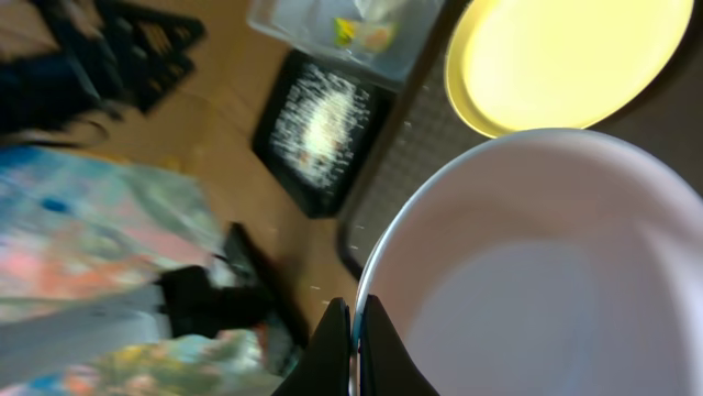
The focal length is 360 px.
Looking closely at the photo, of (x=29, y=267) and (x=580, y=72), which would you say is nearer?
(x=580, y=72)

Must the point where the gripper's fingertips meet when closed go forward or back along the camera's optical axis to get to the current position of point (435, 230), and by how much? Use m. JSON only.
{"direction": "forward", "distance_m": 0.027}

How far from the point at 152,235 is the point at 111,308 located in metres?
0.67

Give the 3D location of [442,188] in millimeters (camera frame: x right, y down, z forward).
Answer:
(30, -2, 112)

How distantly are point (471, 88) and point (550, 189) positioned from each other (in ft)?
0.87

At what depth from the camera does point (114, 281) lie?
1025 millimetres

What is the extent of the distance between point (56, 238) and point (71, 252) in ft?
0.19

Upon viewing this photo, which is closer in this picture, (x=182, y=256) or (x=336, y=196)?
(x=336, y=196)

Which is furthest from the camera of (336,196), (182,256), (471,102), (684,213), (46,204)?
(182,256)

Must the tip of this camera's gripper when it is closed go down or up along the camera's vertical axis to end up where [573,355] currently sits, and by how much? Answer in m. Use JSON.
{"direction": "down", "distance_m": 0.025}

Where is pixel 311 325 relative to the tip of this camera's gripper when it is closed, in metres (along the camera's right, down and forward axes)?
(-0.051, 0.142, 0.397)

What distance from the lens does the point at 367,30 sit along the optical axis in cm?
47.3

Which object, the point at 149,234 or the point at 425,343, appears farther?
the point at 149,234

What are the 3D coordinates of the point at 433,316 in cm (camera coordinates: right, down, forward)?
(3.1, 4.4, 13.0)

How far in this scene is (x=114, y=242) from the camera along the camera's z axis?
977mm

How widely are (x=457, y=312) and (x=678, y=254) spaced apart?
7.7 cm

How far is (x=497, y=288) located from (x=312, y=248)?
1.324ft

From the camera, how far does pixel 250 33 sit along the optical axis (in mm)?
819

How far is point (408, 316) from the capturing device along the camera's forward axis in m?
0.13

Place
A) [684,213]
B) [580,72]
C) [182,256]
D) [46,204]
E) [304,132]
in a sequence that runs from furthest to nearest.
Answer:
[182,256]
[46,204]
[304,132]
[580,72]
[684,213]

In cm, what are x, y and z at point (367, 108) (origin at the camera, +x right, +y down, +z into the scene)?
(2.6, -11.7, 47.6)

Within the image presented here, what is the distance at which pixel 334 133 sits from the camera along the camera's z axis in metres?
0.52

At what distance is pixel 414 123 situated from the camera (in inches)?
16.24

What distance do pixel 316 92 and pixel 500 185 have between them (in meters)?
0.49

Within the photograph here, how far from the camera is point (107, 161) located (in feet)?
2.86

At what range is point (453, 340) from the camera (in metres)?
0.13

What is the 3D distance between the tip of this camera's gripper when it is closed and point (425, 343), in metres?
0.05
